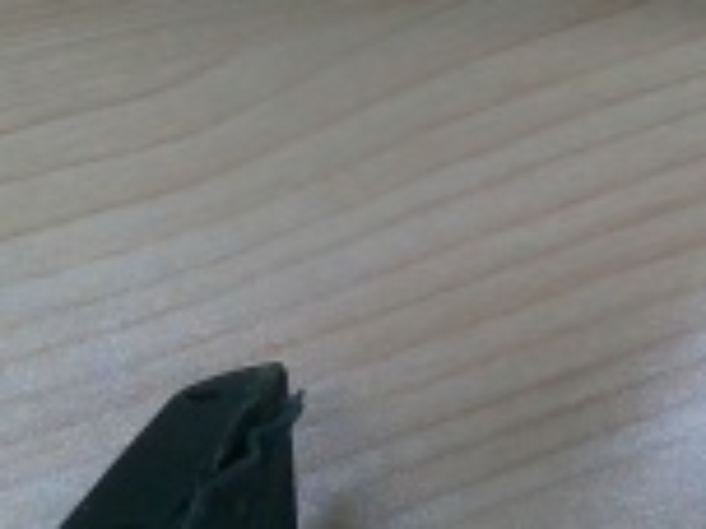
Question: farther from camera: the surface at (192, 211) or the surface at (150, 466)?
Answer: The surface at (192, 211)

Question: Which has the larger depth value, the surface at (643, 211) or the surface at (517, 6)?
Answer: The surface at (517, 6)

Question: Looking at this photo, what's the depth of the surface at (429, 322)? In centimeters, please.
Answer: 11.9 cm

Question: What's the range from the camera to the surface at (248, 359)? In centimeters, please.
Answer: 11.9 cm

Question: From this vantage point, how far off is the surface at (76, 299)? In centimeters, please.
Answer: 12.7 cm

Question: Next, the distance between the surface at (192, 211) and the surface at (517, 6). In centimeters, please.
Answer: 5.6 cm

